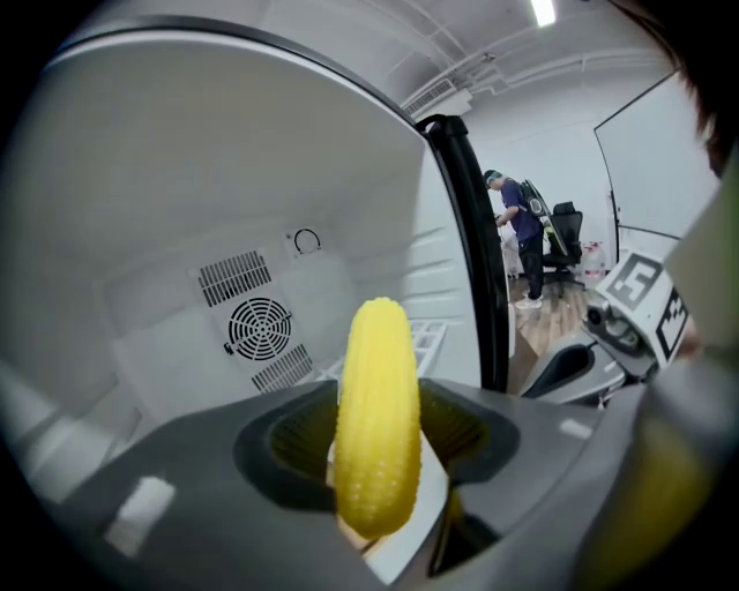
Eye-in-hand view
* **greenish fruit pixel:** not in this picture
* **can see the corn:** true
